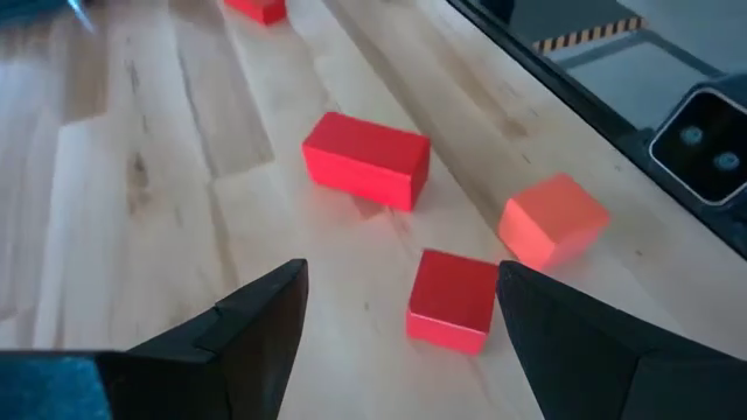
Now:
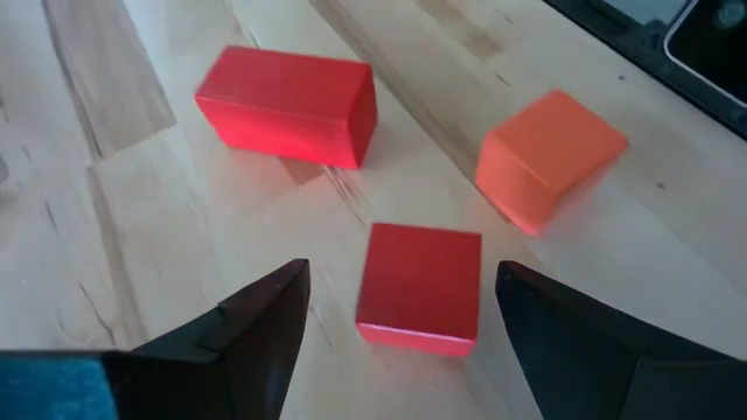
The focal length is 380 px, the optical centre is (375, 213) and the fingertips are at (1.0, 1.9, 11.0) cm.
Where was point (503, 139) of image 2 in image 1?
[520, 203]
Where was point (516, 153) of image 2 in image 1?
[529, 214]
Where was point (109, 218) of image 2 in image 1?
[222, 223]
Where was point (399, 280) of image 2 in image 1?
[440, 288]
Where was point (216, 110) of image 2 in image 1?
[314, 156]
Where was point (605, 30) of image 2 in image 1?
[608, 130]
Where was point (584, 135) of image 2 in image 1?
[577, 208]
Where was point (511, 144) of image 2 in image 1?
[526, 207]
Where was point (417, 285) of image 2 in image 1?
[452, 293]
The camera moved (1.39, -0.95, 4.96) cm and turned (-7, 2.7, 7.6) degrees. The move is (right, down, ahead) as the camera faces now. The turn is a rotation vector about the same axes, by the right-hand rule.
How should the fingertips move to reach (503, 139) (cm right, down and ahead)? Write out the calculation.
Same point in image 1: (520, 203)
Lens distortion: small
Corrected for the turn = (520, 203) rotated by (7, -2.7, -7.6) degrees = (496, 139)
Shift in x = 496 - 503 = -7 px, too small to triangulate
Depth: about 11.4 cm
Right of the camera = (x - centre x) * depth / focal length = (503 - 375) * 11.4 / 380 = 3.8 cm
Down from the camera = (y - centre y) * depth / focal length = (139 - 213) * 11.4 / 380 = -2.2 cm
Offset = (right, down, depth) - fingertips = (3.8, -2.2, 11.4) - (1.0, 1.9, 11.0) = (2.8, -4.1, 0.4) cm
Would closing now pinch that exact spot? no
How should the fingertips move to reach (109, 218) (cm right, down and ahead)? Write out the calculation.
Same point in image 1: (222, 223)
Lens distortion: small
Corrected for the turn = (222, 223) rotated by (7, -2.7, -7.6) degrees = (200, 198)
Shift in x = 200 - 109 = 91 px
Pixels from centre = 200 - 375 = -175 px
Depth = (focal length * move right - pixels from centre * move ahead) / shift = (380 * 1.39 - (-175) * 4.96) / 91 = (528.2 - (-868)) / 91 = 1396.2 / 91 = 15.3 cm
Right of the camera: about -10.9 cm
Down from the camera: about 0.2 cm
Offset = (right, down, depth) - fingertips = (-10.9, 0.2, 15.3) - (1.0, 1.9, 11.0) = (-11.9, -1.7, 4.3) cm
Would closing now pinch that exact spot? no
